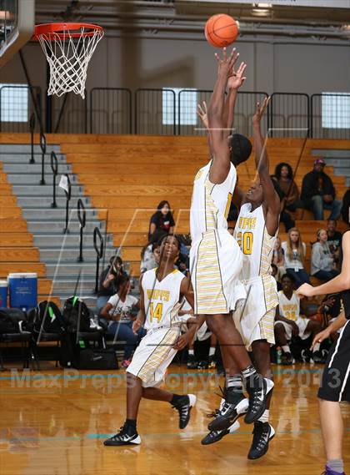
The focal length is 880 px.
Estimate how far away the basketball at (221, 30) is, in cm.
681.8
